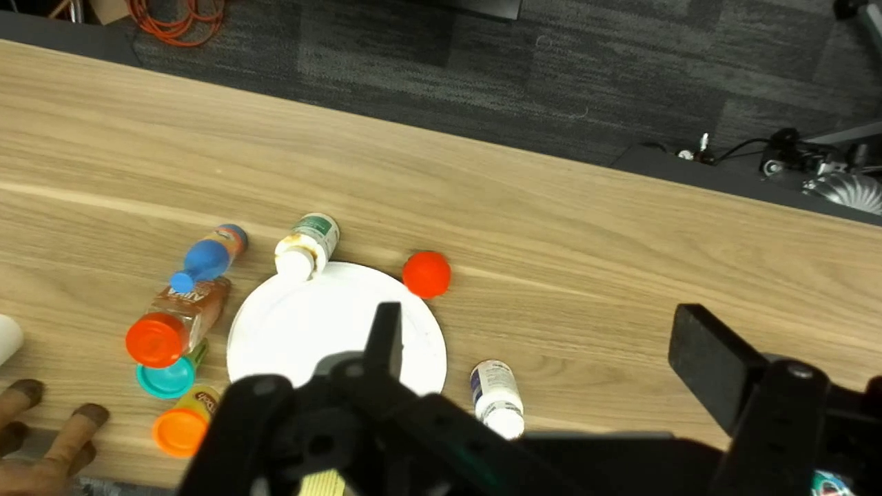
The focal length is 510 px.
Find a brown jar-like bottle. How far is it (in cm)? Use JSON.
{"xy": [167, 333], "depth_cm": 40.3}
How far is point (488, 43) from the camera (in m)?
1.302
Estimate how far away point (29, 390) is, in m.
0.516
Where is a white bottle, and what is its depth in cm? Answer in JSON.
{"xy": [497, 401], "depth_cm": 47.4}
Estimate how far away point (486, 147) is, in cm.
47.0
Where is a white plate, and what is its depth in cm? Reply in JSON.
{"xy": [301, 322], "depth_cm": 51.7}
